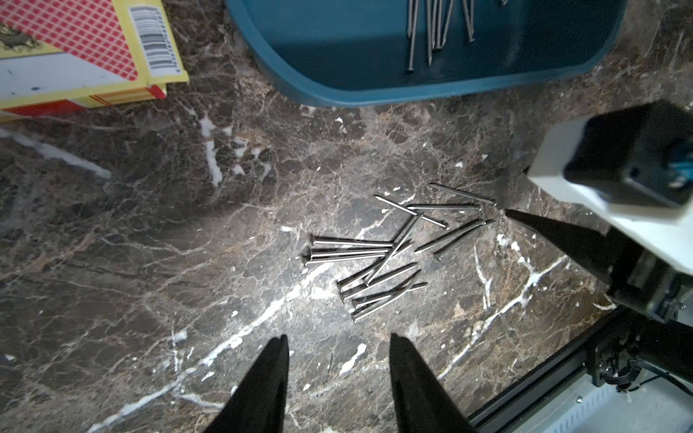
> Distance of the blue storage box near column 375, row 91 from the gripper fingertips?
102 millimeters.
